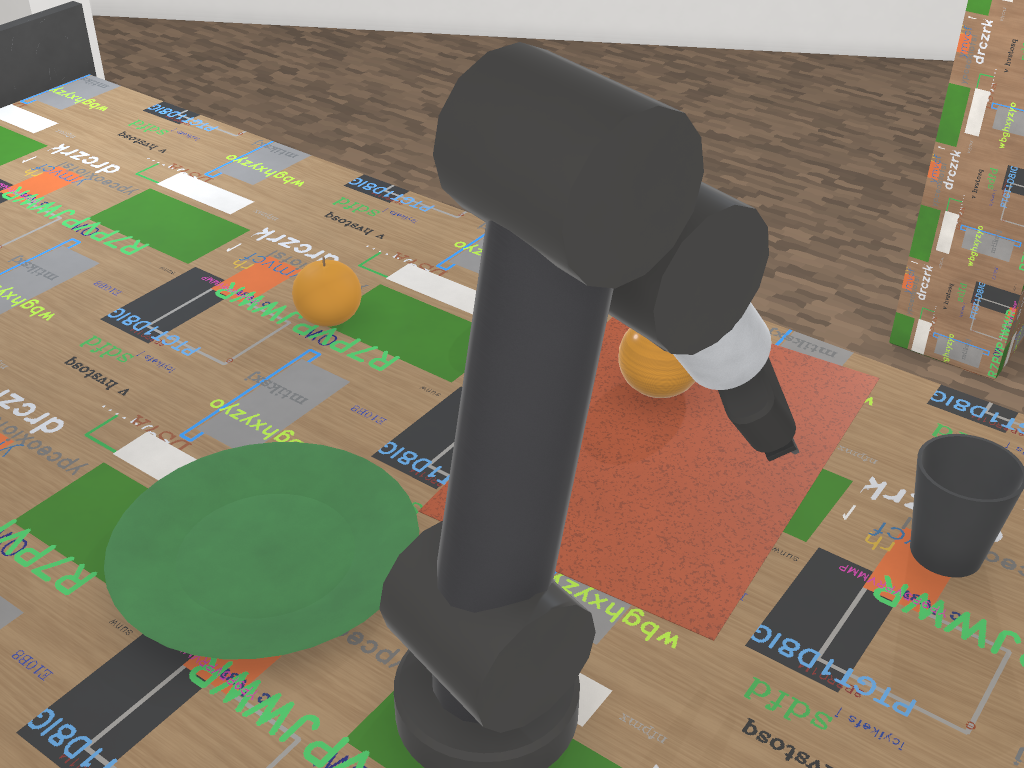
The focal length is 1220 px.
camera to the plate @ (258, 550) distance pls The plate @ (258, 550) sits about 999 mm away.
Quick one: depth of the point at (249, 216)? It's about 1459 mm away.
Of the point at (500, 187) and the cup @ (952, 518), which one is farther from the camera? My answer is the cup @ (952, 518).
